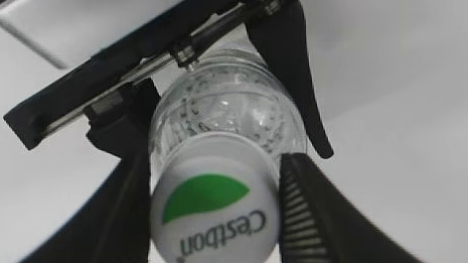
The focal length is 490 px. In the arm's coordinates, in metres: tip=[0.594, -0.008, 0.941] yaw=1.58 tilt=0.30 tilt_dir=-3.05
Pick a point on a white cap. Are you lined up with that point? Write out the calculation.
White cap: pixel (215, 214)
Spot straight below the gripper: (217, 191)
Offset right in the image ≈ 0.000 m
Offset up in the image ≈ 0.000 m
Image right, in the arm's axes = (cos(yaw), sin(yaw)) = (cos(1.58), sin(1.58)) = (-0.009, 1.000)
Image up, in the arm's axes = (-sin(yaw), cos(yaw)) = (-1.000, -0.009)
Move = offset right × image right + offset up × image up = 0.000 × (-0.009, 1.000) + 0.000 × (-1.000, -0.009) = (0.000, 0.000) m
New position = tip + move = (0.594, -0.008) + (0.000, 0.000) = (0.594, -0.008) m
Distance to move = √(0.000² + 0.000²) = 0.000 m
Lined up (within 0.02 m)? 0.000 < 0.02, so yes
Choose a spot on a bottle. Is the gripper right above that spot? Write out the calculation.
Bottle: pixel (226, 120)
Spot straight below the gripper: (217, 191)
Offset right in the image ≈ 0.003 m
Offset up in the image ≈ 0.009 m
Image right, in the arm's axes = (cos(yaw), sin(yaw)) = (cos(1.58), sin(1.58)) = (-0.009, 1.000)
Image up, in the arm's axes = (-sin(yaw), cos(yaw)) = (-1.000, -0.009)
Move = offset right × image right + offset up × image up = 0.003 × (-0.009, 1.000) + 0.009 × (-1.000, -0.009) = (-0.009, 0.003) m
New position = tip + move = (0.594, -0.008) + (-0.009, 0.003) = (0.585, -0.005) m
Distance to move = √((-0.009)² + 0.003²) = 0.009 m
Lined up (within 0.02 m)? 0.009 < 0.02, so yes
